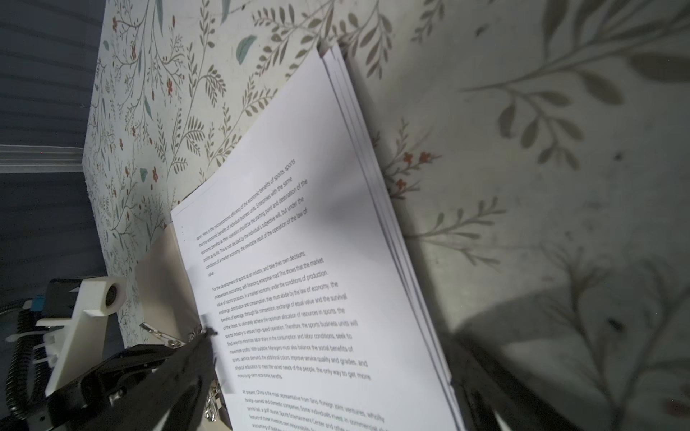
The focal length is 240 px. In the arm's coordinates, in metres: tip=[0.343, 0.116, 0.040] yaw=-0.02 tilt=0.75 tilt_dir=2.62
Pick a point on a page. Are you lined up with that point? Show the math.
Page: at (324, 362)
Where the gripper would land if lowered vertically: (366, 317)
Gap right in the picture ≈ -0.026 m
Gap up in the picture ≈ -0.036 m
Picture right, in the arm's axes = (cos(yaw), sin(yaw)) = (cos(-0.02), sin(-0.02)) = (1.000, -0.020)
Picture up, in the arm's axes = (-sin(yaw), cos(yaw)) = (0.020, 1.000)
Move = gap right · picture right + gap up · picture up = -0.026 · (1.000, -0.020) + (-0.036) · (0.020, 1.000) = (-0.027, -0.035) m
Target = tip + move = (0.343, 0.116) + (-0.027, -0.035) = (0.316, 0.081) m
Distance to move = √((-0.027)² + (-0.035)²) = 0.044 m
Lined up (within 0.02 m)? 0.044 ≥ 0.02, so no
